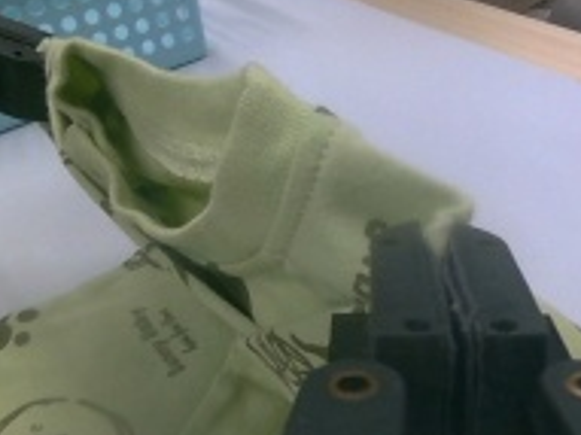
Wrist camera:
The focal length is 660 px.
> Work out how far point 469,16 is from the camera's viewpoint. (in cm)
54.2 cm
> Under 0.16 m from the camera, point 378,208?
yes
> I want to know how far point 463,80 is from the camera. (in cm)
41.4 cm
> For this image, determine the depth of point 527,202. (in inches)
12.3 in
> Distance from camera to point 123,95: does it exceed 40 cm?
no
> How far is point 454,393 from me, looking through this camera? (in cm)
7.8 cm
